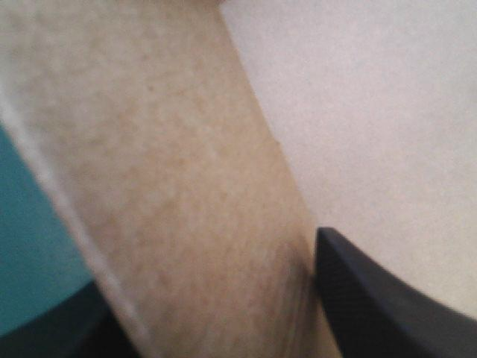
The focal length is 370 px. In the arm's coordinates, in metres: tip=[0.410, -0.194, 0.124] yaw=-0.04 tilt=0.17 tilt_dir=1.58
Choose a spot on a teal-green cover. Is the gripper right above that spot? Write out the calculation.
Teal-green cover: at (30, 247)
Going straight down, the gripper lands at: (239, 212)
Error right in the picture ≈ -0.096 m
Error up in the picture ≈ -0.014 m
Picture right, in the arm's axes = (cos(yaw), sin(yaw)) = (cos(-0.04), sin(-0.04)) = (0.999, -0.040)
Picture up, in the arm's axes = (-sin(yaw), cos(yaw)) = (0.040, 0.999)
Move = error right × picture right + error up × picture up = -0.096 × (0.999, -0.040) + (-0.014) × (0.040, 0.999) = (-0.096, -0.010) m
Target = tip + move = (0.410, -0.194) + (-0.096, -0.010) = (0.314, -0.204) m
Length of the move = √((-0.096)² + (-0.010)²) = 0.097 m
Lined up (within 0.02 m)? 0.097 ≥ 0.02, so no
